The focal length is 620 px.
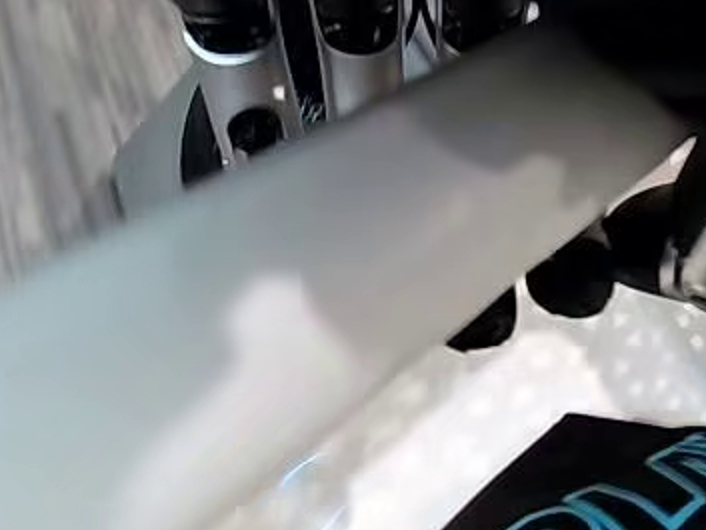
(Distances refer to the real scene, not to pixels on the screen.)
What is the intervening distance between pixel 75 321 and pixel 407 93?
47mm

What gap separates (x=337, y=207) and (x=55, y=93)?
1.28m

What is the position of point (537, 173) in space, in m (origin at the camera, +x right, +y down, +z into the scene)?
(0.025, -0.013, 0.083)

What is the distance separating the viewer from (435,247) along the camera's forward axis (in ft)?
0.26

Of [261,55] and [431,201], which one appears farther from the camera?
[261,55]

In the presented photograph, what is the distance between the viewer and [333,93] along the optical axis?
0.13 metres

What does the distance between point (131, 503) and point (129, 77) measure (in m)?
1.48

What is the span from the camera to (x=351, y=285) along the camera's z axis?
0.08 metres

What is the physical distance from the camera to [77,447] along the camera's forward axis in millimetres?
68

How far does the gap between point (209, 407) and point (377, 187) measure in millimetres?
32

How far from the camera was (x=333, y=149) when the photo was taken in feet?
0.26

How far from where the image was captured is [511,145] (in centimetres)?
8.1

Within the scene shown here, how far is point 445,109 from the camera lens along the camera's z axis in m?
0.08

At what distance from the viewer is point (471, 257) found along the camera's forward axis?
3.25 inches

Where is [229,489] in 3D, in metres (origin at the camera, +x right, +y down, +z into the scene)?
(-0.013, 0.025, 0.072)

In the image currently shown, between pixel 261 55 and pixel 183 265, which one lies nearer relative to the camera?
pixel 183 265

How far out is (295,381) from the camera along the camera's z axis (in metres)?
0.07

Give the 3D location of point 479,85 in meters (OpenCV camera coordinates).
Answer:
(0.017, -0.024, 0.080)

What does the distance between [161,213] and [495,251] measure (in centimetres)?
4.2
